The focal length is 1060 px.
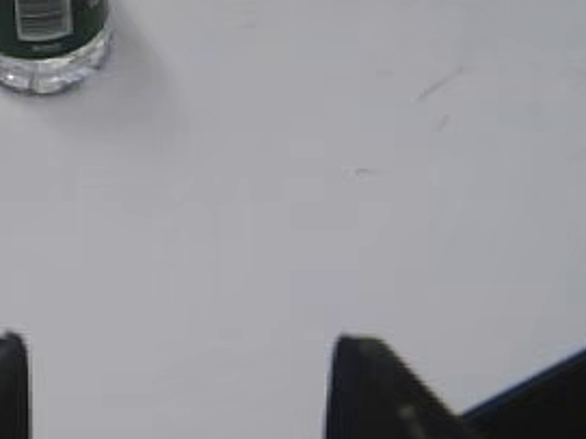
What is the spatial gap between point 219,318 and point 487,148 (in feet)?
0.443

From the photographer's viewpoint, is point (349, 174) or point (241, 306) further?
point (349, 174)

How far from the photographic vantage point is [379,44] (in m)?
0.465

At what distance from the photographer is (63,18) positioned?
39.1 centimetres

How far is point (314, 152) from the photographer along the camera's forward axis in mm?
431

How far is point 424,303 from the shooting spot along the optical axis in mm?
401

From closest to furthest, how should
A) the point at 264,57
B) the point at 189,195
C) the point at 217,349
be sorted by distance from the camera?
the point at 217,349 < the point at 189,195 < the point at 264,57

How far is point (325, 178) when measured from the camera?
1.393 ft

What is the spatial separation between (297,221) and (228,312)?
48 mm

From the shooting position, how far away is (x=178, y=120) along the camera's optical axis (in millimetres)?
431

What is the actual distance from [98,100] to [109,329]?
0.104m

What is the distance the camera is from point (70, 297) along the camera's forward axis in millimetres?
382

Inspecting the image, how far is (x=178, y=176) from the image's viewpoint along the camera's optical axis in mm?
416

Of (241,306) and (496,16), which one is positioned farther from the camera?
(496,16)

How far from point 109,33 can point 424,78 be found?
0.442 ft

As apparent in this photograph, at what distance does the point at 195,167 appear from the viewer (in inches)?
16.53

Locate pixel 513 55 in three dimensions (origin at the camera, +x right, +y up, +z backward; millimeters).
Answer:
(94, 71, -471)

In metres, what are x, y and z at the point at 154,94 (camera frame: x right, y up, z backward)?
(-0.057, 0.052, -0.436)

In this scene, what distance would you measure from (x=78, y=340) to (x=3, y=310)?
0.030m

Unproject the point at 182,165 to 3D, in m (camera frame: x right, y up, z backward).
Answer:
(-0.043, 0.021, -0.420)

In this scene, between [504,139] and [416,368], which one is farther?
[504,139]

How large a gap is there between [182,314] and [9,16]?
0.128m

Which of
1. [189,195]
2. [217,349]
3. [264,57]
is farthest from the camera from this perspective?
[264,57]
